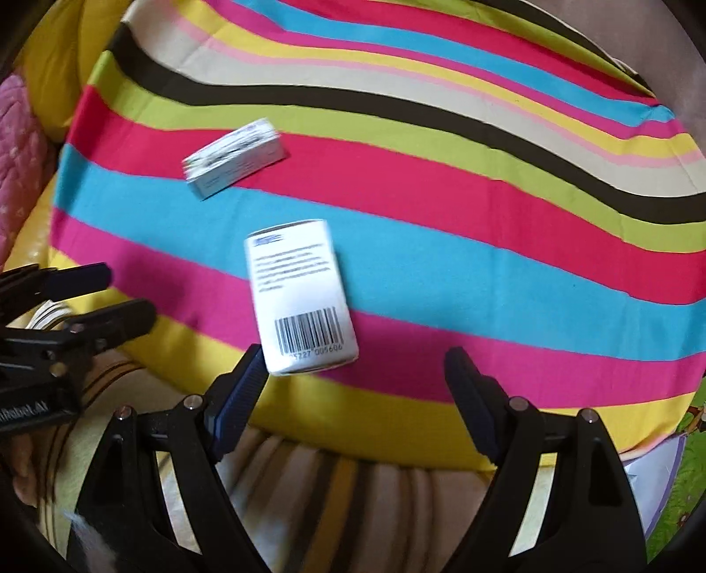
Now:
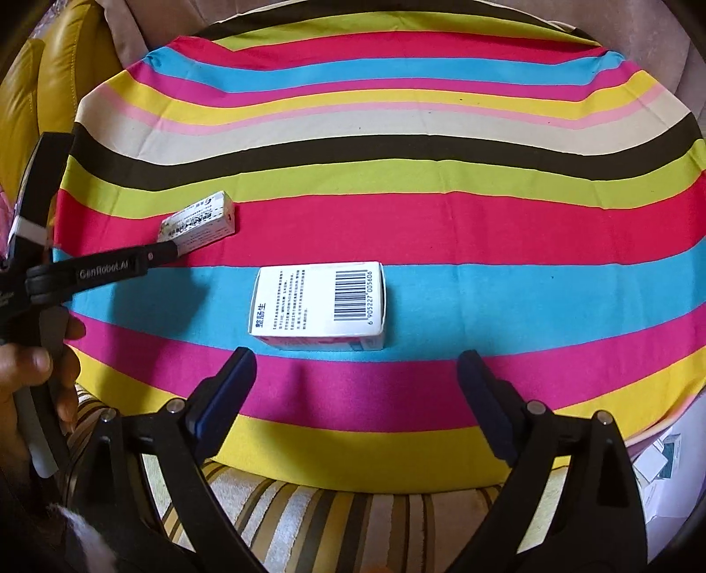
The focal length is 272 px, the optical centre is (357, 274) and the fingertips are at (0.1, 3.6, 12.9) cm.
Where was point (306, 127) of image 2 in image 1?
[365, 80]
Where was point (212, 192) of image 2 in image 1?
[255, 118]
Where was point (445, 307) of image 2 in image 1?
[480, 282]
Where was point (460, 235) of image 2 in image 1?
[502, 221]
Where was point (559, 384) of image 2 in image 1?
[562, 384]
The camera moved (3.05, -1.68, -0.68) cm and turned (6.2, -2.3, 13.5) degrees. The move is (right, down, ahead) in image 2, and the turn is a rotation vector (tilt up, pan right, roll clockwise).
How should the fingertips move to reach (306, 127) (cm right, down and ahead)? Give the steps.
Match in image 1: (365, 80)
Lens distortion: large, but it mostly cancels out here
Corrected for the turn = (365, 80) rotated by (-6.2, 2.3, -13.5) degrees = (336, 123)
Parallax in x = 336 - 306 = 30 px
Pixels from centre = 336 - 357 = -21 px
Depth = (focal length · move right - pixels from centre · move ahead) / parallax = (272 · 3.05 - (-21) · (-0.68)) / 30 = (829.6 - 14.28) / 30 = 815.32 / 30 = 27.2 cm
Right of the camera ≈ -5.8 cm
Down from the camera ≈ -16.7 cm
From the fingertips = (right, down, depth) - fingertips = (-5.8, -16.7, 27.2) - (0.1, 3.6, 12.9) = (-5.9, -20.3, 14.3) cm
If I closed now, would that point be between the fingertips? no
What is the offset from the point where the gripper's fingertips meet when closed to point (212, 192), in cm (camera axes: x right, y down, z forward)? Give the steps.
Match in image 1: (255, 118)
Lens distortion: large, but it mostly cancels out here
Corrected for the turn = (255, 118) rotated by (-6.2, 2.3, -13.5) degrees = (244, 181)
Parallax in x = 244 - 212 = 32 px
Pixels from centre = 244 - 357 = -113 px
Depth = (focal length · move right - pixels from centre · move ahead) / parallax = (272 · 3.05 - (-113) · (-0.68)) / 32 = (829.6 - 76.84) / 32 = 752.76 / 32 = 23.5 cm
Right of the camera ≈ -14.4 cm
Down from the camera ≈ -8.2 cm
From the fingertips = (right, down, depth) - fingertips = (-14.4, -8.2, 23.5) - (0.1, 3.6, 12.9) = (-14.5, -11.8, 10.6) cm
If I closed now, would that point be between the fingertips? no
